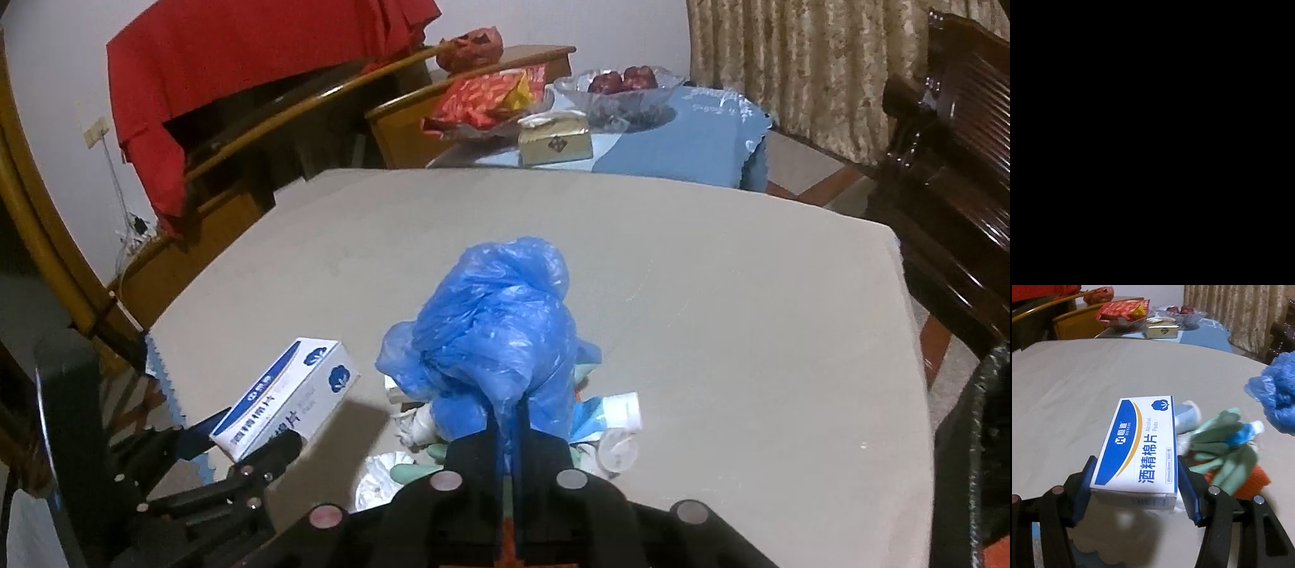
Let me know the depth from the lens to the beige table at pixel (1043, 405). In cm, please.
31.6
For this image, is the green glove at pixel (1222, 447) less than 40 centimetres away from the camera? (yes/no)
Yes
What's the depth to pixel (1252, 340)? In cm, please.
168.4
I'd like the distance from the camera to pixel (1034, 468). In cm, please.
21.9
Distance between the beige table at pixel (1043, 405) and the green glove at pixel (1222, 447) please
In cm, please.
37.8
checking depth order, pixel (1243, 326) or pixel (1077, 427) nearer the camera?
pixel (1077, 427)
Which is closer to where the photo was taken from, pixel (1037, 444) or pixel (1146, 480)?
pixel (1146, 480)
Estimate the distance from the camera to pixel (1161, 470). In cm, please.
9.8
